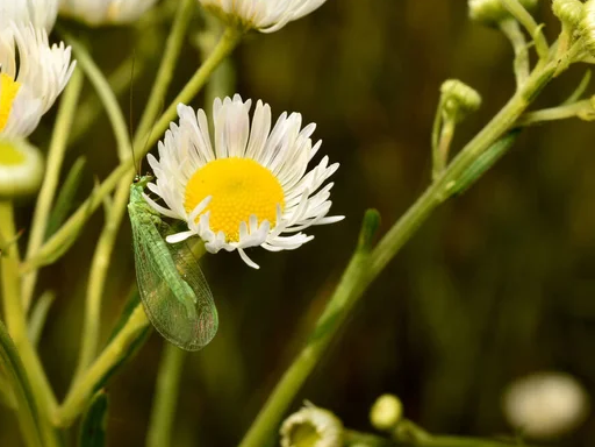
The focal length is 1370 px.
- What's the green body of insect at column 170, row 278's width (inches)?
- It measures about 0.2 inches.
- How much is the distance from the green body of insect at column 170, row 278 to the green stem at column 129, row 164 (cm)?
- ~1.0 centimetres
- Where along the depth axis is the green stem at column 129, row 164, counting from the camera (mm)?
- It's roughly 113 millimetres from the lens.
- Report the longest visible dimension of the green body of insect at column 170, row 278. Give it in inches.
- Around 0.6 inches long.
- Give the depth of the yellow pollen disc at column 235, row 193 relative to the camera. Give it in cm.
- About 10.7 centimetres.
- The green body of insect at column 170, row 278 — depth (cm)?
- 11.4 centimetres, roughly.
